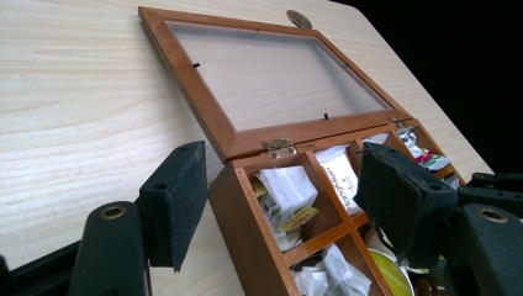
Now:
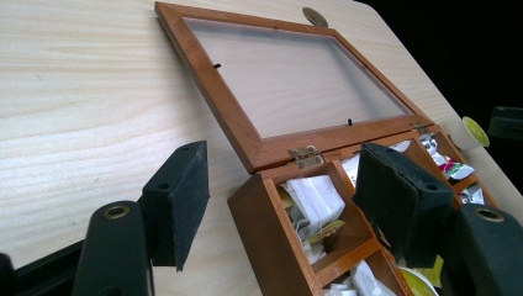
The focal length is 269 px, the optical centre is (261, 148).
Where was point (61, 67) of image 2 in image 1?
[45, 68]
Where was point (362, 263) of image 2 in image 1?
[332, 246]
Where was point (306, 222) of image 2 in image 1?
[277, 209]
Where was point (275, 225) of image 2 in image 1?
[246, 210]
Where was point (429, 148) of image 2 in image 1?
[408, 141]
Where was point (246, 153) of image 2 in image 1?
[219, 144]
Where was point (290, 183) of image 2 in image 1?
[263, 172]
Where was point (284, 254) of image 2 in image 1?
[255, 237]
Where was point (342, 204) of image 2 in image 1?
[315, 192]
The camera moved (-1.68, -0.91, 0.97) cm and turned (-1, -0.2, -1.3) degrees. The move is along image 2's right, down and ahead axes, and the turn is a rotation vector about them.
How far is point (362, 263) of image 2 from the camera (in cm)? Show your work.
Same point in image 1: (332, 246)
Lens distortion: small
With the camera's turn undone = (332, 246) rotated by (1, 0.2, 1.3) degrees = (330, 242)
Shift in x = 330 - 362 = -32 px
Pixels from centre = 330 - 261 = 69 px
Depth = (focal length * move right - pixels from centre * move ahead) / shift = (269 * (-1.68) - 69 * 0.97) / (-32) = (-451.92 - 66.93) / (-32) = -518.85 / (-32) = 16.2 cm
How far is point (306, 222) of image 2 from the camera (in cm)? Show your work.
Same point in image 1: (277, 209)
Lens distortion: small
With the camera's turn undone = (277, 209) rotated by (1, 0.2, 1.3) degrees = (277, 204)
Shift in x = 277 - 306 = -29 px
Pixels from centre = 277 - 261 = 16 px
Depth = (focal length * move right - pixels from centre * move ahead) / shift = (269 * (-1.68) - 16 * 0.97) / (-29) = (-451.92 - 15.52) / (-29) = -467.44 / (-29) = 16.1 cm
